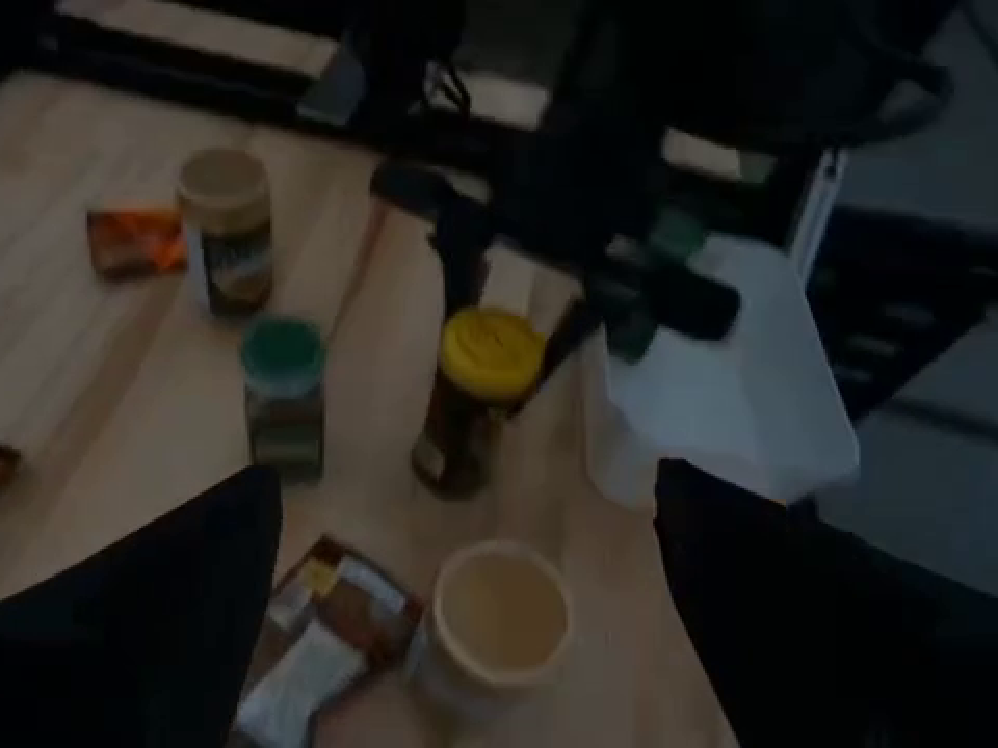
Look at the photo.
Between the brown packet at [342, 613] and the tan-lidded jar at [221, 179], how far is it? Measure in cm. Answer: It comes to 26.6 centimetres.
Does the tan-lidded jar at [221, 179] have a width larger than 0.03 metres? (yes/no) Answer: yes
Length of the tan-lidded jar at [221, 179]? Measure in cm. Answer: It comes to about 11.0 centimetres.
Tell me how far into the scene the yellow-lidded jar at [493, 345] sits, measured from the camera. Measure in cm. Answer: Around 31.7 centimetres.
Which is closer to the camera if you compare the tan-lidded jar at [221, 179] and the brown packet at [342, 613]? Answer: Pretty sure it's the brown packet.
